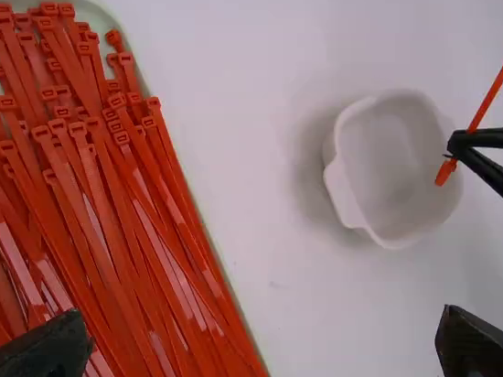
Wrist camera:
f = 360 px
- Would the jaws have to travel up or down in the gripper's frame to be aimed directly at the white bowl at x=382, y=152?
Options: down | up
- down
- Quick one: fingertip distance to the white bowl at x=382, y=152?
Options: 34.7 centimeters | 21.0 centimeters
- 34.7 centimeters
